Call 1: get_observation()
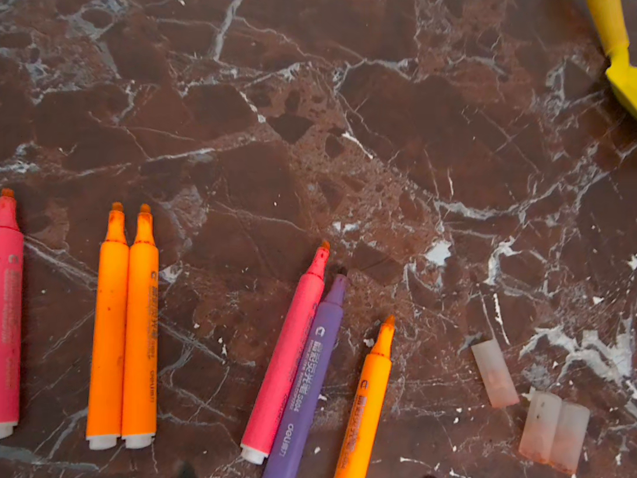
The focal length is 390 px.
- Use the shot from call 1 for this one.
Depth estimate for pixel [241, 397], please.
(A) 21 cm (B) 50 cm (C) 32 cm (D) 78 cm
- A
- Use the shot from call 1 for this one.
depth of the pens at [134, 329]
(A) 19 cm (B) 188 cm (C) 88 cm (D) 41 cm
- A
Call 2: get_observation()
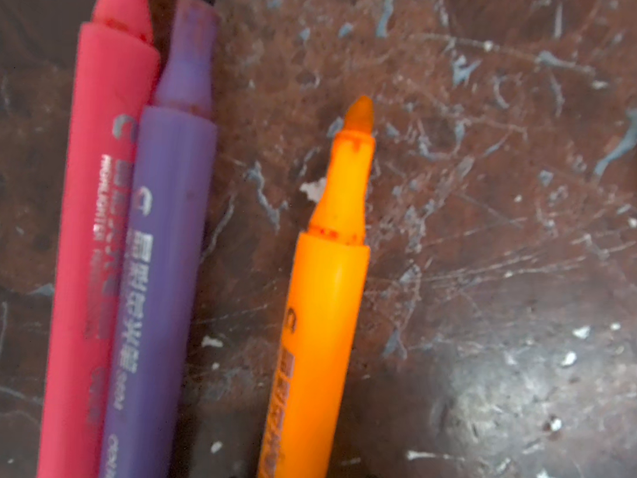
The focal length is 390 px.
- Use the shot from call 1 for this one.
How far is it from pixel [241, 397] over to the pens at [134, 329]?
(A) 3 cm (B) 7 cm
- B
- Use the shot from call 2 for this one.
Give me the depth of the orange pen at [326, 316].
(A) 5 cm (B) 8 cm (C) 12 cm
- B
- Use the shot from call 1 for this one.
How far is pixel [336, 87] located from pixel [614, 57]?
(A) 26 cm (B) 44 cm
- A
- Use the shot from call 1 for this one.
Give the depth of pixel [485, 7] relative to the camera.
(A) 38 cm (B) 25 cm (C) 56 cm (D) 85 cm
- A
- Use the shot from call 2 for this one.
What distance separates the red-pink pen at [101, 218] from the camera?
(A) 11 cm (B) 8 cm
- B
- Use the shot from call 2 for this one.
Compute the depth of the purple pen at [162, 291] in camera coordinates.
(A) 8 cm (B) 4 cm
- A
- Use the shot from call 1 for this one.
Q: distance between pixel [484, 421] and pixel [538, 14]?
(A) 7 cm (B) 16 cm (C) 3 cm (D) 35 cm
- D
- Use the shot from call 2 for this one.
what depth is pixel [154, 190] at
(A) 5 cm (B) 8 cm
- B
